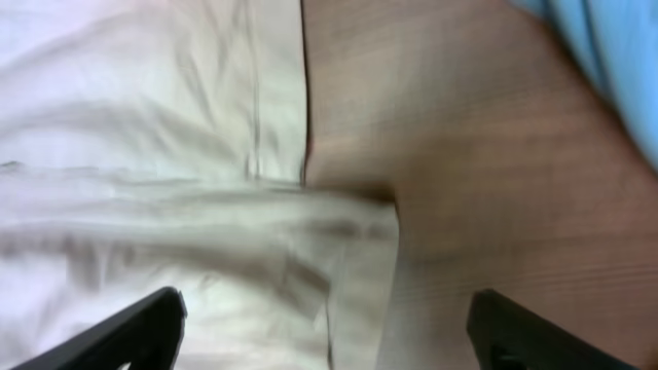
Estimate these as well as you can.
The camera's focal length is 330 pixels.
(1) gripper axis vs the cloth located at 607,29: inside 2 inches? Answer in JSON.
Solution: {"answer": false}
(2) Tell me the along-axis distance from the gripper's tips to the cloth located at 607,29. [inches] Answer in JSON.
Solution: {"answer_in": 3.1}
